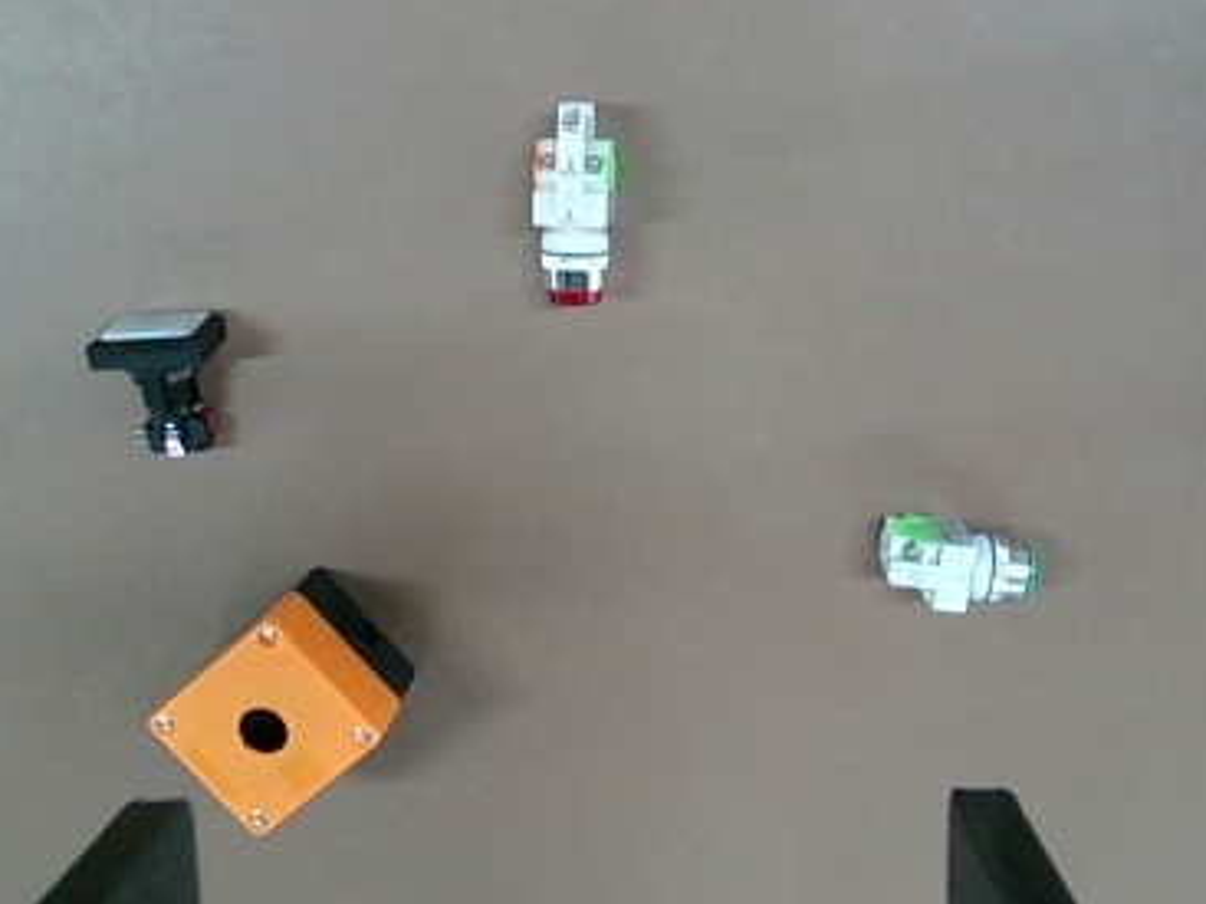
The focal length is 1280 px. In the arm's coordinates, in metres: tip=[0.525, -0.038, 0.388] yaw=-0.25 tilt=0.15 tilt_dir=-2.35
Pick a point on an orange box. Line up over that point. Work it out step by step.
Orange box: at (280, 714)
Where the gripper would land: (706, 287)
Error right in the picture ≈ -0.181 m
Error up in the picture ≈ -0.172 m
Picture right, in the arm's axes = (cos(yaw), sin(yaw)) = (cos(-0.25), sin(-0.25)) = (0.969, -0.247)
Picture up, in the arm's axes = (-sin(yaw), cos(yaw)) = (0.247, 0.969)
Move = error right × picture right + error up × picture up = -0.181 × (0.969, -0.247) + (-0.172) × (0.247, 0.969) = (-0.218, -0.122) m
New position = tip + move = (0.525, -0.038) + (-0.218, -0.122) = (0.307, -0.160) m
Length of the move = √((-0.218)² + (-0.122)²) = 0.250 m
Already lined up (within 0.02 m)? 0.250 ≥ 0.02, so no
